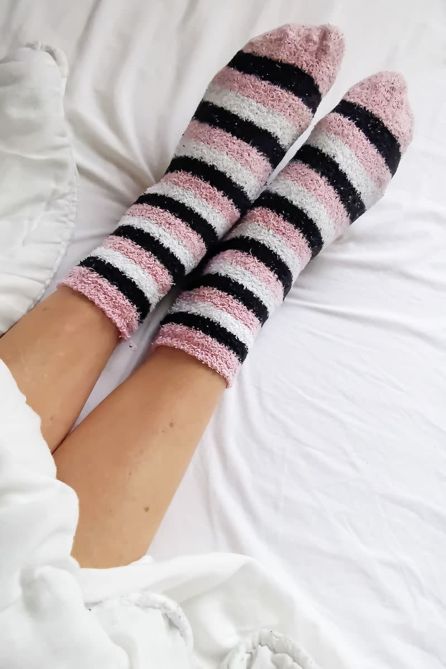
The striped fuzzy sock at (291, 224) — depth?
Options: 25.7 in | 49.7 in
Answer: 25.7 in
